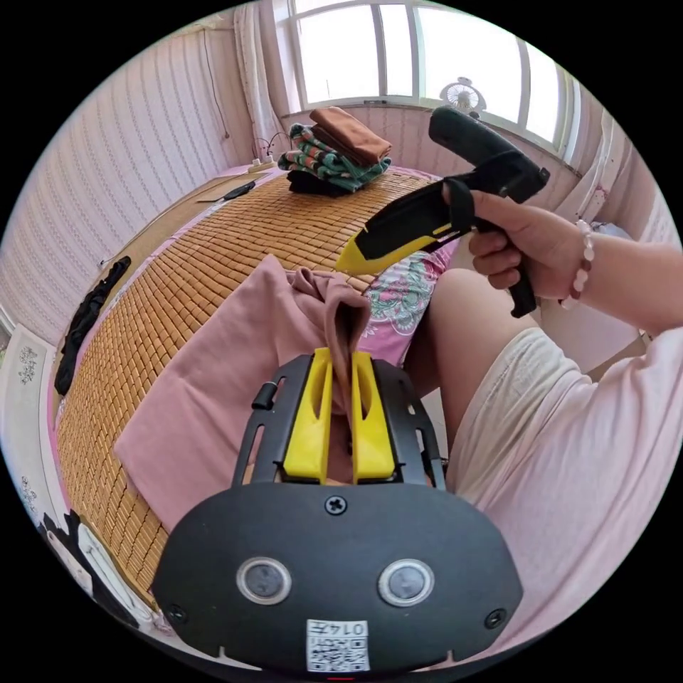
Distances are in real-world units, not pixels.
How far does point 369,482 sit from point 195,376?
25.0 centimetres

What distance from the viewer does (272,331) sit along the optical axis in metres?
0.23

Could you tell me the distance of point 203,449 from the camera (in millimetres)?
178

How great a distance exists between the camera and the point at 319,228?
1.286 feet

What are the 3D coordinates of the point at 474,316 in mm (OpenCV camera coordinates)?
(165, -41, 223)

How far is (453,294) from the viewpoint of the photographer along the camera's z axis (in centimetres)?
27.1

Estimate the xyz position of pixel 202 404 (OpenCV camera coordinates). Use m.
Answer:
(-0.173, 0.067, 0.199)

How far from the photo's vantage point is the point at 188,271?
38.8cm

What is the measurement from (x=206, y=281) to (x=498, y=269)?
49.1cm

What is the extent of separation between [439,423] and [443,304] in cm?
50.6

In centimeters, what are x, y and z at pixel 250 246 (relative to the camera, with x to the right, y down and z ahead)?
(-21.7, -23.4, 39.2)

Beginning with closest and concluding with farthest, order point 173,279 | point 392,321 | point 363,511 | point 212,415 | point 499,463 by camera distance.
point 363,511, point 499,463, point 212,415, point 392,321, point 173,279

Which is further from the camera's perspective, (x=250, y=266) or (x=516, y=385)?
(x=250, y=266)

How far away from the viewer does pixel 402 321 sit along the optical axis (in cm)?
28.3

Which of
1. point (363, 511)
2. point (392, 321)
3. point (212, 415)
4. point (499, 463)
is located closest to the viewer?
point (363, 511)

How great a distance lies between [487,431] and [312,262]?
35.5 cm

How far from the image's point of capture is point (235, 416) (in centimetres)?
19.9

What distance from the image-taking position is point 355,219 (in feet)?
1.32

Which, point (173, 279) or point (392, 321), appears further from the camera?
point (173, 279)

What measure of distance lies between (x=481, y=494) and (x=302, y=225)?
0.55m

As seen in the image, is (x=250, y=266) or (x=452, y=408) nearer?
(x=452, y=408)

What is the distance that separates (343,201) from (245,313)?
43.5cm

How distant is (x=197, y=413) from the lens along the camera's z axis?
0.636ft
